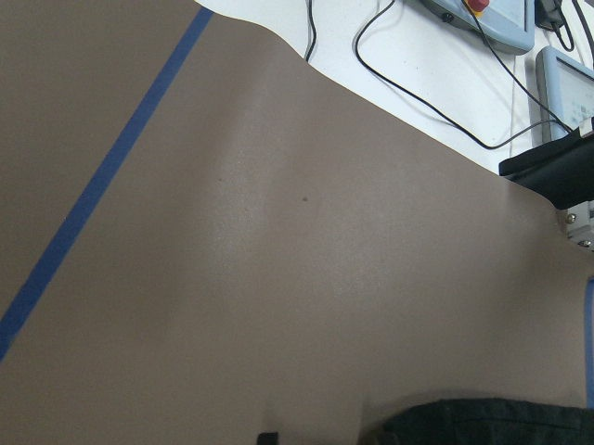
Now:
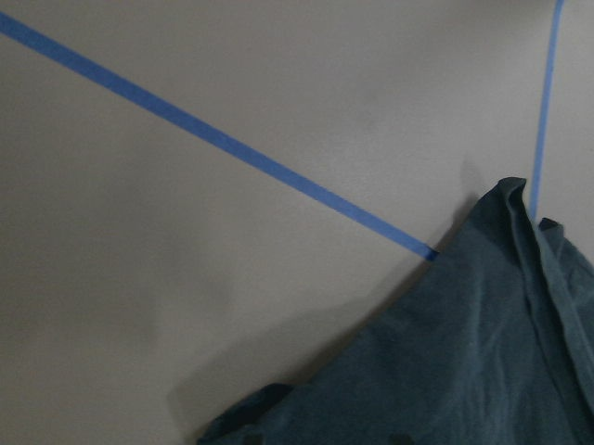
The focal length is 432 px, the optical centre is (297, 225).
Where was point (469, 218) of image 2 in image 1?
out of view
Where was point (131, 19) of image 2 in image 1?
out of view
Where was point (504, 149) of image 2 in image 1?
out of view
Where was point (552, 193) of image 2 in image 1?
out of view
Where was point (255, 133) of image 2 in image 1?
out of view
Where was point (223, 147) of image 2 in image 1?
out of view
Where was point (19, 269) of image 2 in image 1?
out of view
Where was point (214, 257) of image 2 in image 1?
out of view
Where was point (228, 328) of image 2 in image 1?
out of view
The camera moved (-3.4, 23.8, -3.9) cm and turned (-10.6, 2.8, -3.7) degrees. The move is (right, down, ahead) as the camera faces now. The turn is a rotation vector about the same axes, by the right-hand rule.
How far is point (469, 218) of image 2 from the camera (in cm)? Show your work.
In image 1: out of view, so can't triangulate
Depth ≈ 32.1 cm
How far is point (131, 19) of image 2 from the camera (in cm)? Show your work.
In image 1: out of view, so can't triangulate
Depth ≈ 23.6 cm
